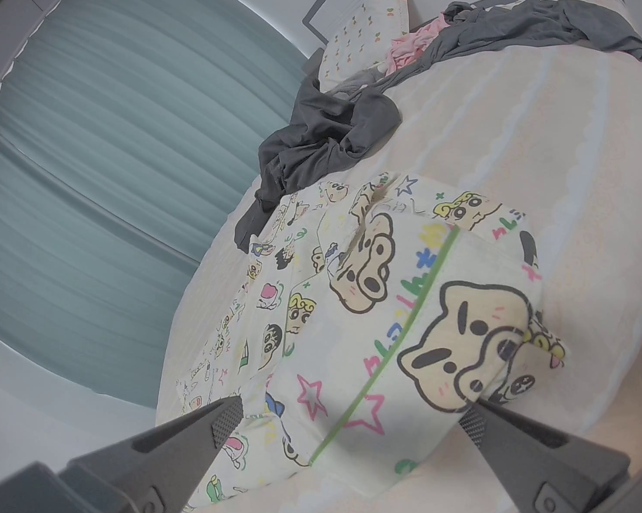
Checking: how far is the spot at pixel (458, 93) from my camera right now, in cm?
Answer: Approximately 23.9 cm.
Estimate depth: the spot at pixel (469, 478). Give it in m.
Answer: Roughly 0.057 m from the viewpoint.
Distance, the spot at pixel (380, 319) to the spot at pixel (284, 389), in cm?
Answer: Straight line: 7.3 cm.
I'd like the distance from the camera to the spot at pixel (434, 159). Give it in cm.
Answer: Maybe 20.4 cm.
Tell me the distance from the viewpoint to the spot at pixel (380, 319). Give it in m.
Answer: I'd estimate 0.089 m.
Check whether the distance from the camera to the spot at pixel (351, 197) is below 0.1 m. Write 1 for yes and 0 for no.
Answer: 0
